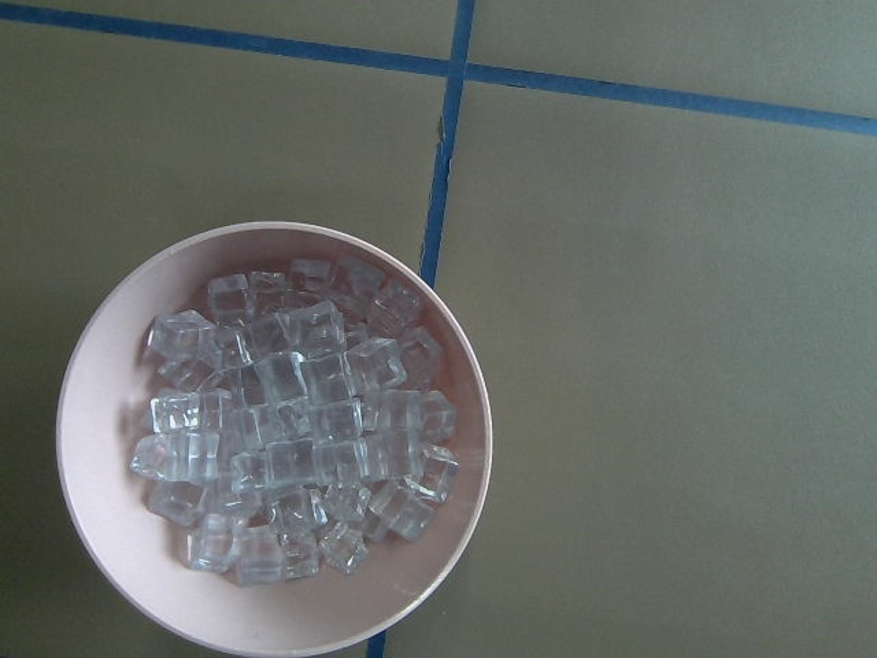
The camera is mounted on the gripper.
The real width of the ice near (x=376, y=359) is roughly 26 mm.
